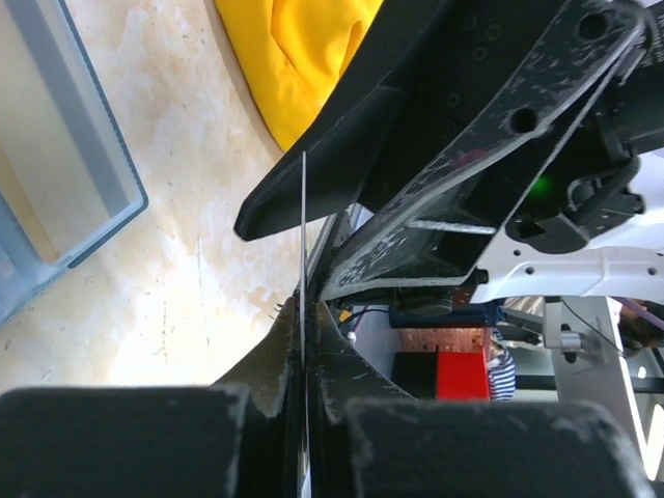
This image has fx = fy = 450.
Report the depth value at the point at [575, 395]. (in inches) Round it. 37 inches, roughly.
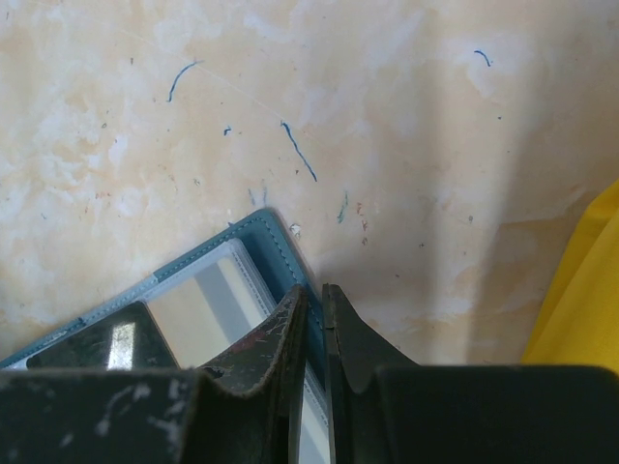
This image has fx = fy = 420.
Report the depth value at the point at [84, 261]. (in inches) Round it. 7 inches, roughly.
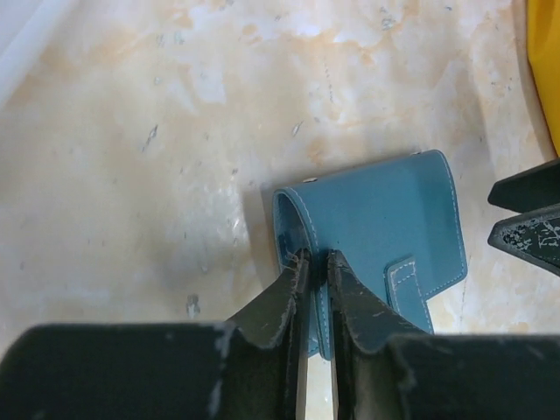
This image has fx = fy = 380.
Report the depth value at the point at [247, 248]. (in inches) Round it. 6 inches, roughly.
